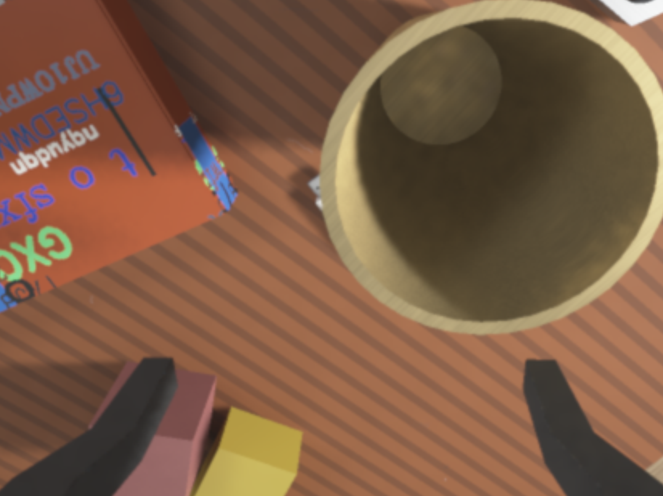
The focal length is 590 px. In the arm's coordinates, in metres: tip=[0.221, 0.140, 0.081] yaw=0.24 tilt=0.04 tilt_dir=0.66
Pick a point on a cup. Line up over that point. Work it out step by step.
Cup: at (496, 166)
Spot straight below the gripper: (355, 237)
Error right in the picture ≈ 0.044 m
Error up in the picture ≈ 0.036 m
Picture right, in the arm's axes = (cos(yaw), sin(yaw)) = (cos(0.24), sin(0.24)) = (0.971, 0.238)
Picture up, in the arm's axes = (-sin(yaw), cos(yaw)) = (-0.238, 0.971)
Move = error right × picture right + error up × picture up = 0.044 × (0.971, 0.238) + 0.036 × (-0.238, 0.971) = (0.034, 0.045) m
New position = tip + move = (0.221, 0.140) + (0.034, 0.045) = (0.255, 0.185) m
Distance to move = √(0.034² + 0.045²) = 0.056 m
Lined up before the move (within 0.02 m)? 0.056 ≥ 0.02, so no
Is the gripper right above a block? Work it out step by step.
Block: at (169, 445)
Spot straight below the gripper: (355, 237)
Error right in the picture ≈ -0.067 m
Error up in the picture ≈ -0.066 m
Picture right, in the arm's axes = (cos(yaw), sin(yaw)) = (cos(0.24), sin(0.24)) = (0.971, 0.238)
Picture up, in the arm's axes = (-sin(yaw), cos(yaw)) = (-0.238, 0.971)
Move = error right × picture right + error up × picture up = -0.067 × (0.971, 0.238) + (-0.066) × (-0.238, 0.971) = (-0.049, -0.080) m
New position = tip + move = (0.221, 0.140) + (-0.049, -0.080) = (0.172, 0.060) m
Distance to move = √((-0.049)² + (-0.080)²) = 0.094 m
Lined up (within 0.02 m)? 0.094 ≥ 0.02, so no
